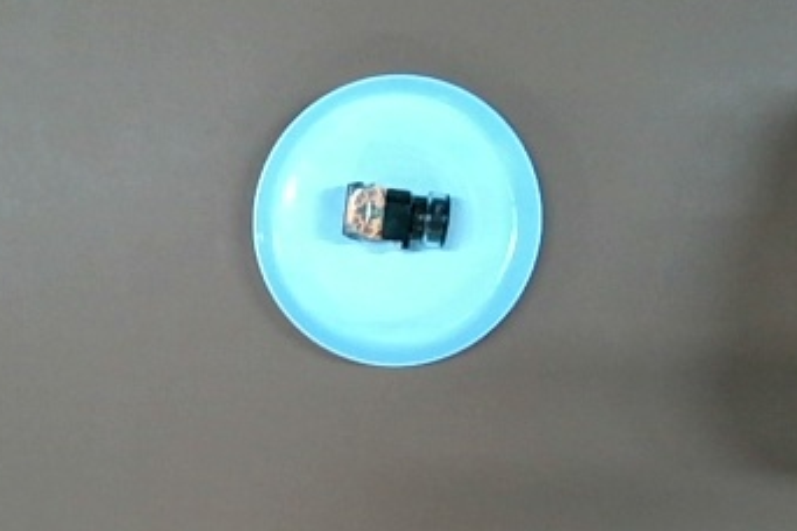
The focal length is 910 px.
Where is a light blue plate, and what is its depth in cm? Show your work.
Pixel: (381, 303)
Edges: (398, 75), (398, 366)
Span in pixels = 366 - 75 = 291 px
True span ~ 18.6 cm
Depth = focal length * true span / span in pixels = 910 * 18.6 / 291 = 58.2 cm
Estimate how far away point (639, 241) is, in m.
0.598
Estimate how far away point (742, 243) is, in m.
0.595
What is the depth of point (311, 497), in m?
0.635
